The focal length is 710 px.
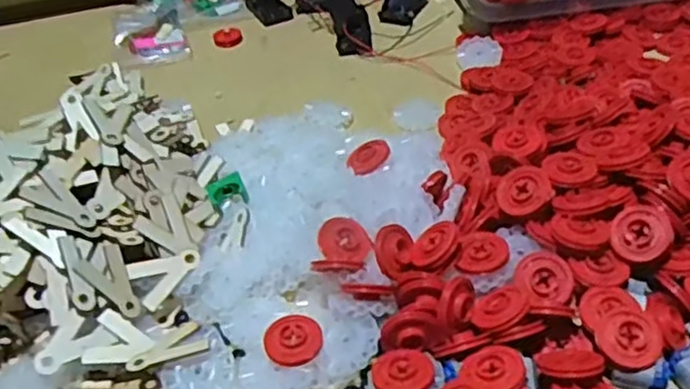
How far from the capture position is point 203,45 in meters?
0.693

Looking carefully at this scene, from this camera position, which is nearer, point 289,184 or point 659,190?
point 659,190

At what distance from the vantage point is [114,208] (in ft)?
1.475

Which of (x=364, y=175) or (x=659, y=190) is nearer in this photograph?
(x=659, y=190)

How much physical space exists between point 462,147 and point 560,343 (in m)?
0.166

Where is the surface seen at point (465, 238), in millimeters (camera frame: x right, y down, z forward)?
(70, 25, 414)

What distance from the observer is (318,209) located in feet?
1.491

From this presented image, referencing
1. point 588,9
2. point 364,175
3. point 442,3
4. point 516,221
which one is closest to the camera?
point 516,221

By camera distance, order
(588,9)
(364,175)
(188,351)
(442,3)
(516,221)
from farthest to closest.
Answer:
(442,3) → (588,9) → (364,175) → (516,221) → (188,351)

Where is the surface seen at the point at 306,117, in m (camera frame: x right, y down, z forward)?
(-0.031, -0.061, 0.571)

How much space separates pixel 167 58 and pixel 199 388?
390mm

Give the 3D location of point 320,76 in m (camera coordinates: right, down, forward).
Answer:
(-0.022, -0.105, 0.637)

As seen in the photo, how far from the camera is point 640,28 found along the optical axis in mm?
637

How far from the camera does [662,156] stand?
17.16 inches

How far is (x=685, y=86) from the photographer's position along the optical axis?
51.5 cm

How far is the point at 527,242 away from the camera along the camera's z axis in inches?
16.98

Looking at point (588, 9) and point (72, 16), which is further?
point (72, 16)

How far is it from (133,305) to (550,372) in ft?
0.782

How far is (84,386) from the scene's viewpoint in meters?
0.402

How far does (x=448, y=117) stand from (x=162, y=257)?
0.250 metres

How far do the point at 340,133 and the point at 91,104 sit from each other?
178mm

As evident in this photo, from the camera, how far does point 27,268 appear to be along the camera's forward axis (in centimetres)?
41.1

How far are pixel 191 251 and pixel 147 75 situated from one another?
273 mm
